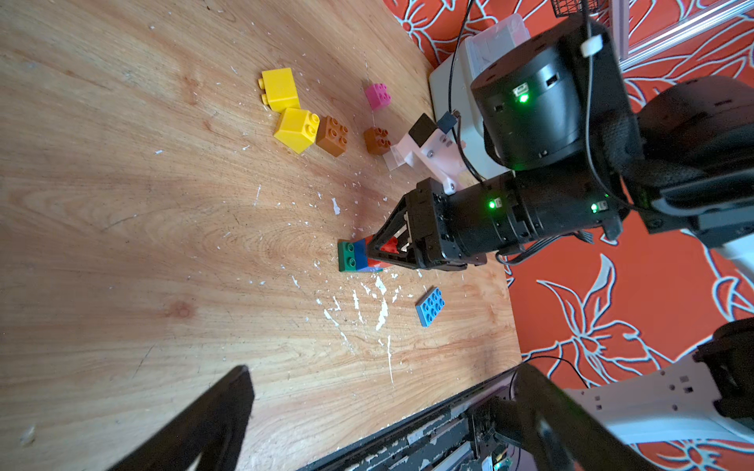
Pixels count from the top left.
<question>Looking at the yellow brick at column 297, row 128, would the pink brick at column 378, row 95 have to come closer to the camera or go farther from it to end up there?
(1) farther
(2) closer</question>
<answer>2</answer>
<question>Determine whether the yellow brick at column 297, row 128 is down or up from the blue brick at column 430, row 305 in the image.
(1) down
(2) up</question>
<answer>2</answer>
<question>Does the gripper's pointing line miss the small brown studded plastic brick at column 375, row 134 by more than 4.1cm?
(1) Yes
(2) No</question>
<answer>2</answer>
<question>Which 3D move takes the pink brick at column 378, row 95 to the small brown studded plastic brick at column 375, row 134, stated as camera left/right, up/down and forward/back distances?
(1) 0cm left, then 7cm down, then 3cm back
(2) 0cm left, then 7cm up, then 3cm back</question>
<answer>1</answer>
<question>Pretend the robot grabs the yellow brick at column 297, row 128 and brings it to the blue brick at column 430, row 305. Does the gripper carry it left or right in the frame?
(1) left
(2) right</question>
<answer>2</answer>
<question>Destination is the blue brick at column 430, row 305. Moving the yellow brick at column 297, row 128 there: closer to the camera or farther from the camera?
(1) farther
(2) closer</question>
<answer>1</answer>
